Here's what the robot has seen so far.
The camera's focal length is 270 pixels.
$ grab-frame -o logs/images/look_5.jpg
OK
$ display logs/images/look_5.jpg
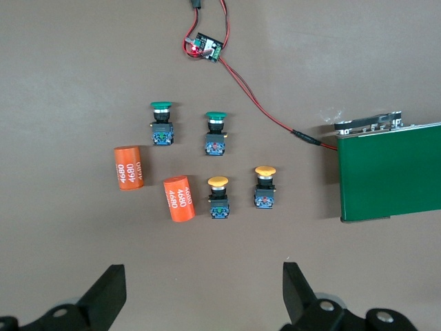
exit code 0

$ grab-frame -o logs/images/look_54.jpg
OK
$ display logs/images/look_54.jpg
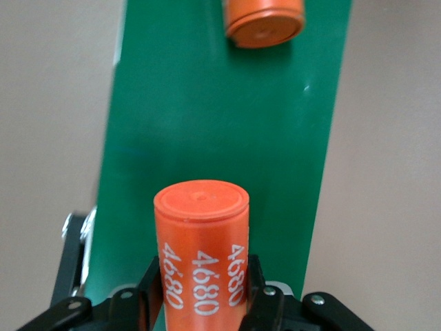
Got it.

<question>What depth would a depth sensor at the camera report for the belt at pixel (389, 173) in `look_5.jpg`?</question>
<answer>17.6 in</answer>
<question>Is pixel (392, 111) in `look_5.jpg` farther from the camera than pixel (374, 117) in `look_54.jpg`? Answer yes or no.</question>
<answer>Yes</answer>
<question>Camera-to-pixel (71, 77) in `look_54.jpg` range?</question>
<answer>8.9 in</answer>
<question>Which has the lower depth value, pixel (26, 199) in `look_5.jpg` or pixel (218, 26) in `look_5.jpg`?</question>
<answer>Pixel (218, 26) in `look_5.jpg`</answer>
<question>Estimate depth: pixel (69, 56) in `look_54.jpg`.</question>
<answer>8.8 in</answer>
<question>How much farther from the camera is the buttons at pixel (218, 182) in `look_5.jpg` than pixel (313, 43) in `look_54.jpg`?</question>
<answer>12.8 in</answer>
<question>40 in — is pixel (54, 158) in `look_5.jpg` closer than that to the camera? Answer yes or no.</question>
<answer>Yes</answer>
